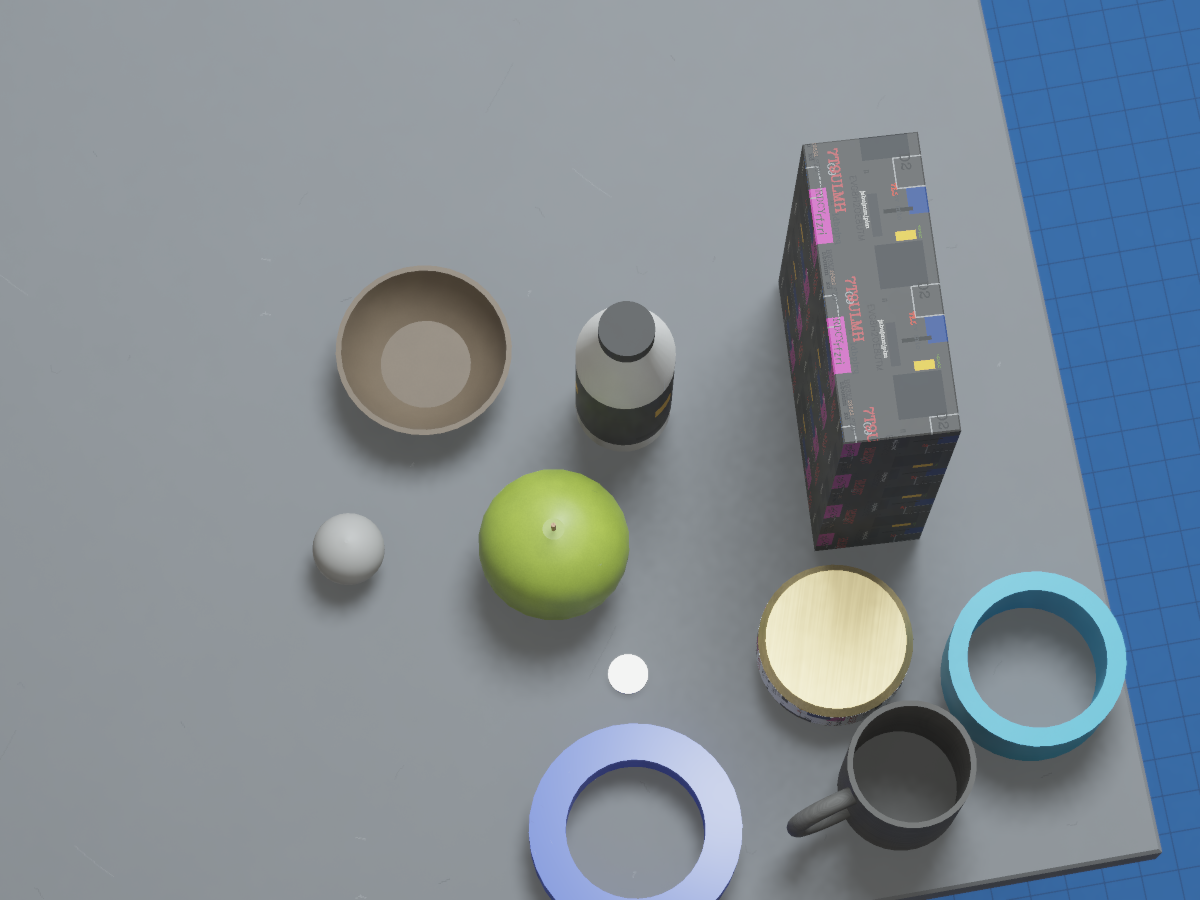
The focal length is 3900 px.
the bowl seen at [423, 350] camera depth (meters) = 2.20
measured depth of the box seen at [867, 341] (meters) = 1.95
greater camera distance (the point at [818, 664], the point at [1193, 9]) = point at [1193, 9]
sensor-to-can seen at [834, 645] distance (meters) = 2.13
lens-to-point at [1009, 727] distance (meters) = 2.10
